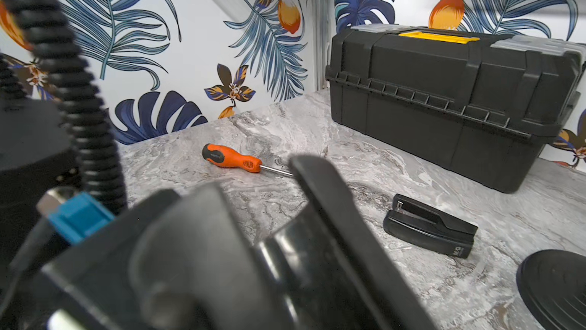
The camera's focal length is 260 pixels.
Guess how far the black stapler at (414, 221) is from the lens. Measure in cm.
31.4 cm.
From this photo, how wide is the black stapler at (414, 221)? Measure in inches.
1.9 in.
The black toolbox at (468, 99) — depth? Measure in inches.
14.8 in.
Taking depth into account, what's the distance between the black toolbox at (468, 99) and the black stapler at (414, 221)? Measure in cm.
19.6 cm.
